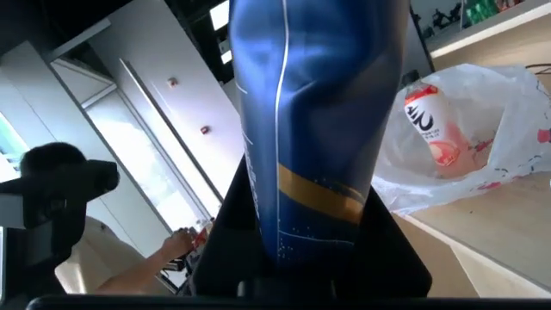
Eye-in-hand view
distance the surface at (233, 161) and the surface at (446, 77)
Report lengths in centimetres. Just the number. 277.5
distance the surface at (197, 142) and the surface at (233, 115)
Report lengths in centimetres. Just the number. 49.5
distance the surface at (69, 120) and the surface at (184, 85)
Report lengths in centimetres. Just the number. 120.4
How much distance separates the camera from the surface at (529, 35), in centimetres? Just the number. 67.3
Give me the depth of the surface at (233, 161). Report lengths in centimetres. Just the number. 319.2
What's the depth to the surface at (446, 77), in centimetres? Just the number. 54.0
